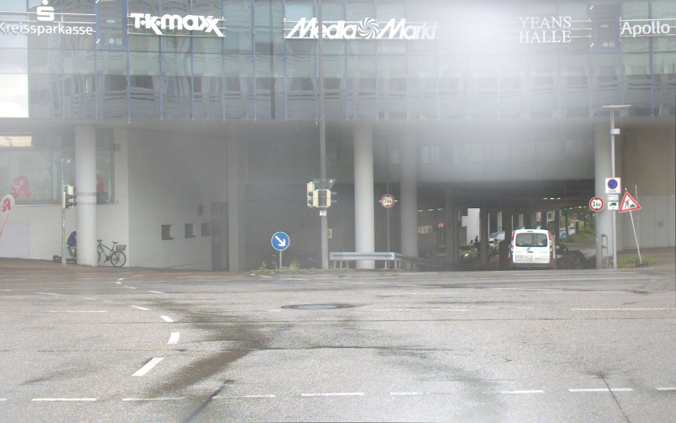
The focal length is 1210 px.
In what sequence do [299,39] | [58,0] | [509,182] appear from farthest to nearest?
[509,182]
[299,39]
[58,0]

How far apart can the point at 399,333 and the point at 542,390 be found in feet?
16.4

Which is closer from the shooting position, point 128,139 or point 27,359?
point 27,359

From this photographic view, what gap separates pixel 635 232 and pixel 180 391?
47554 mm

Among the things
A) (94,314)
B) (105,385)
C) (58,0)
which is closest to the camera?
(105,385)

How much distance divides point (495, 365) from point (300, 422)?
3.47 meters

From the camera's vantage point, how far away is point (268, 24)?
152 feet

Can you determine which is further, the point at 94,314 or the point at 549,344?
the point at 94,314

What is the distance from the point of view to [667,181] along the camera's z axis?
54700 millimetres

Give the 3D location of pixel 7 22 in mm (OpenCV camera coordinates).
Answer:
(-11708, -6537, 43086)

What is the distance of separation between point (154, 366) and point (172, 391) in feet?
5.77

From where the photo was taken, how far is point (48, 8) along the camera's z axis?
43.2 metres

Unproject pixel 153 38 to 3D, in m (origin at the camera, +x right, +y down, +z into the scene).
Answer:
(-7.11, -6.55, 47.14)

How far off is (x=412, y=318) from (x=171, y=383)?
7.17 m

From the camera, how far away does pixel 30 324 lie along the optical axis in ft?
55.9

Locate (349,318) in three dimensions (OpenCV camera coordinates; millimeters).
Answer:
(196, 1591, 17356)

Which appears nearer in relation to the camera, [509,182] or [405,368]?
[405,368]

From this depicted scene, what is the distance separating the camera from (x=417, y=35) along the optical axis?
1840 inches

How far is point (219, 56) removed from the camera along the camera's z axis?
150 ft

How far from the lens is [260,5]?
46.2 meters

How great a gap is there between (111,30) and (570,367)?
35649 mm

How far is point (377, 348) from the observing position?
13454 millimetres

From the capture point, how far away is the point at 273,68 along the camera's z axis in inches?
1821
